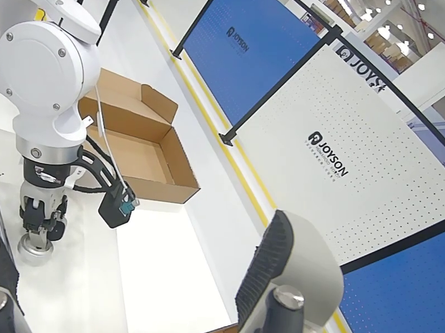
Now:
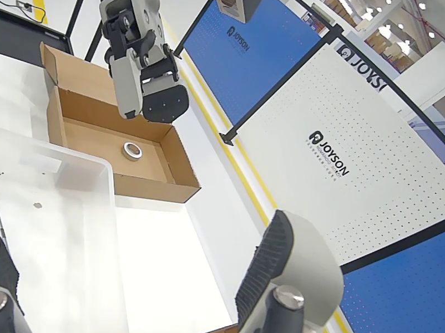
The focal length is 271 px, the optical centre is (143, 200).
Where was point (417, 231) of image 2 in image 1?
[416, 232]
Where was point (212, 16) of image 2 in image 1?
[212, 16]
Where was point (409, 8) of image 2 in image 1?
[409, 9]
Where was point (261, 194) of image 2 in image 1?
[261, 195]
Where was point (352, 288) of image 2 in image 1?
[350, 288]
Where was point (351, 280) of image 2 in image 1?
[350, 280]
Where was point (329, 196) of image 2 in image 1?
[328, 197]
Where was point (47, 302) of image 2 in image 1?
[47, 303]
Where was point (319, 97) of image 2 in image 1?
[318, 98]
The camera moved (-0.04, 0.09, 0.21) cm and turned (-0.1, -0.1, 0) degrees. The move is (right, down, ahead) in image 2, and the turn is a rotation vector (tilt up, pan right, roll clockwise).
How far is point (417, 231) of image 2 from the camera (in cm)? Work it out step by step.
In image 1: (416, 232)
Lens distortion: too large to triangulate
Depth by eye ≈ 140.7 cm
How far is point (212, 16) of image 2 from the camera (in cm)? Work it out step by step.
In image 1: (212, 16)
Lens distortion: too large to triangulate
Depth by eye ≈ 252.8 cm
